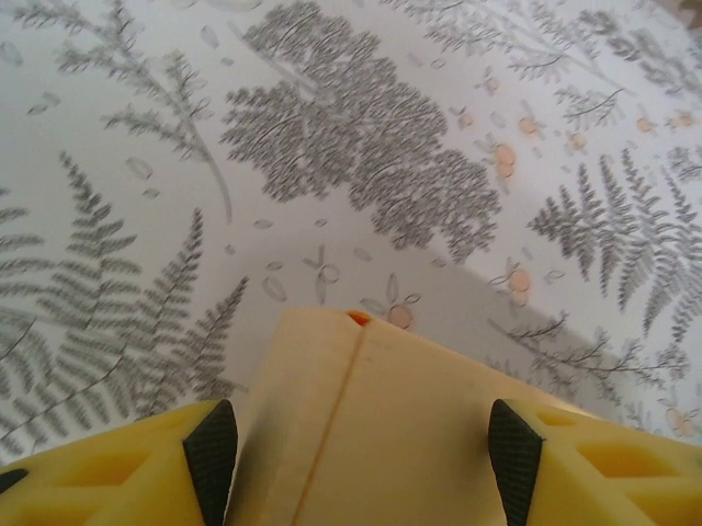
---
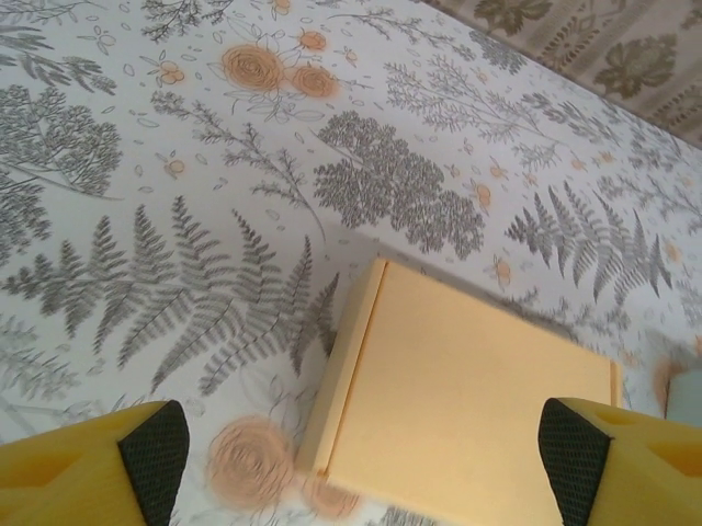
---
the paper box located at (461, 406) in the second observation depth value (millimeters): 193
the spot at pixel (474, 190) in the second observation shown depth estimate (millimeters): 306
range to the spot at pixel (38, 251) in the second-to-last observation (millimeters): 126
